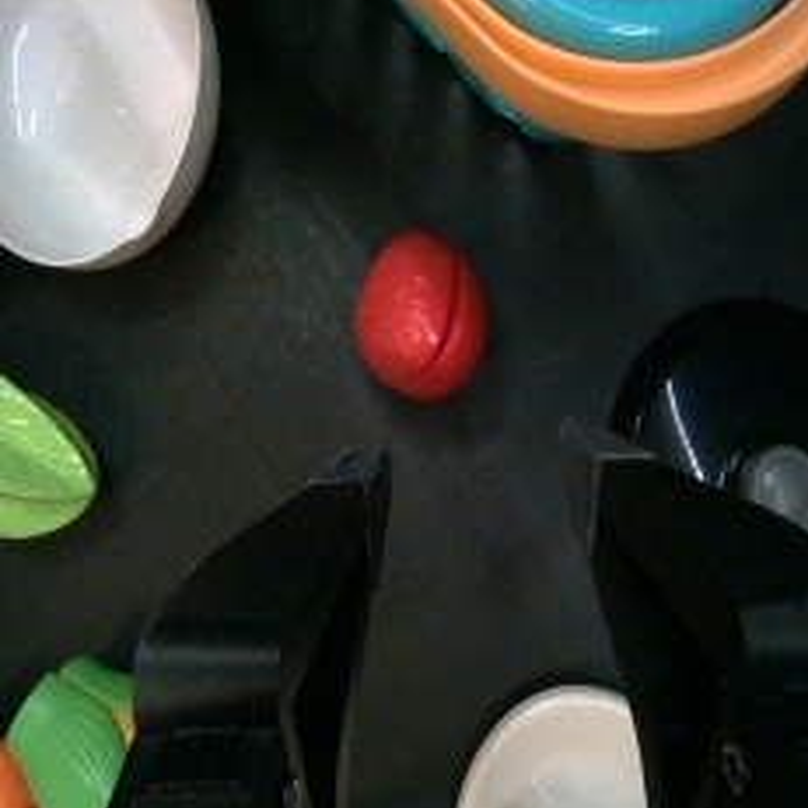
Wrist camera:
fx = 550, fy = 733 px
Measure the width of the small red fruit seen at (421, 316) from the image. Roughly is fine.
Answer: 5 centimetres
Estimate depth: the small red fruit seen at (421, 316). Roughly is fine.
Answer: 20 centimetres
